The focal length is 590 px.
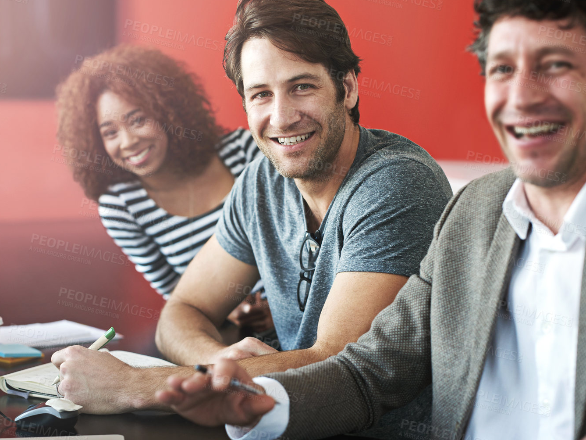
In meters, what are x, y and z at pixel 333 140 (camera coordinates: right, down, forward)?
(0.11, -0.22, 1.64)

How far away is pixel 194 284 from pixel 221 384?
1.00 metres

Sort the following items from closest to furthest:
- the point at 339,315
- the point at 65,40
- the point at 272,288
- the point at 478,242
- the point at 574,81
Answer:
the point at 574,81
the point at 478,242
the point at 339,315
the point at 272,288
the point at 65,40

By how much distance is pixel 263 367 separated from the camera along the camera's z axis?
1.26 metres

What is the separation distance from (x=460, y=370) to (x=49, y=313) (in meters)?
1.91

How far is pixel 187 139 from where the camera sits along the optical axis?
101 inches

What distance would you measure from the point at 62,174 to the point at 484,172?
1.94 metres

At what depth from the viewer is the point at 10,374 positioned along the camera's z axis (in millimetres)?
1305

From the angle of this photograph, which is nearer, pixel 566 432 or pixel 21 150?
pixel 566 432

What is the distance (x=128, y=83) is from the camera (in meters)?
2.51

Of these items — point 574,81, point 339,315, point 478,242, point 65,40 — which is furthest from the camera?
point 65,40

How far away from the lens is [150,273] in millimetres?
2622

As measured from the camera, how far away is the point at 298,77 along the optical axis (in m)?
1.61

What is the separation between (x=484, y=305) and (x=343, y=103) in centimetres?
87

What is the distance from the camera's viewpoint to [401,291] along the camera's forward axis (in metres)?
1.16

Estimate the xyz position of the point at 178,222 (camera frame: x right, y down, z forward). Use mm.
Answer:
(-494, 11, 2553)

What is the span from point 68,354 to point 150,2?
1756 mm

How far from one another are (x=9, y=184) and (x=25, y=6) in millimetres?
727

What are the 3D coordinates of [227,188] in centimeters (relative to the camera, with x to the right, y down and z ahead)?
(-29, -14, 259)

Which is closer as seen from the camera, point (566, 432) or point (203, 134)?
point (566, 432)

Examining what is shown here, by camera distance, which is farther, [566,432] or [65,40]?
[65,40]

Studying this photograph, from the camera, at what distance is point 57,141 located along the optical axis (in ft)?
8.23

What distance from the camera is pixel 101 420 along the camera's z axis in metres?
1.12
